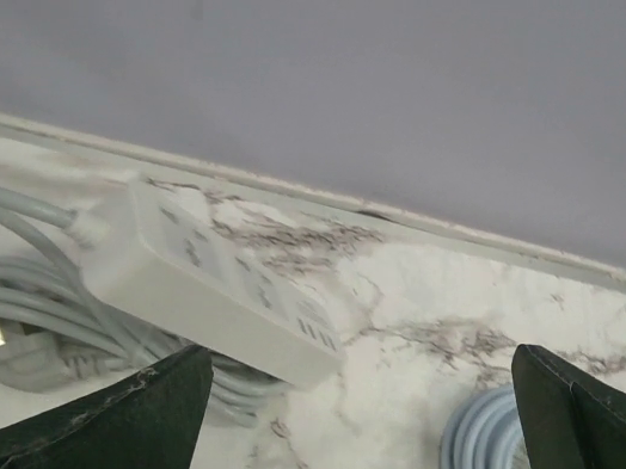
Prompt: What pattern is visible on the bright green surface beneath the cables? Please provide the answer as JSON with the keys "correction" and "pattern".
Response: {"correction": "The surface is not bright green; it is whitish with darker veins.", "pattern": "marble-like veining"}

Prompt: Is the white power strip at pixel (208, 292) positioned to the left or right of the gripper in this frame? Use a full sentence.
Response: With the gripper as reference, the white power strip at pixel (208, 292) sits to the left.

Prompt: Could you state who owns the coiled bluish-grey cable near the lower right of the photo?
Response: The owner of the coiled cable cannot be determined from the photo.

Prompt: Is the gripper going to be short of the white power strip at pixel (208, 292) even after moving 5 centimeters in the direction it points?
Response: yep

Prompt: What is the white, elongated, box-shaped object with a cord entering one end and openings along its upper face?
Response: A power strip

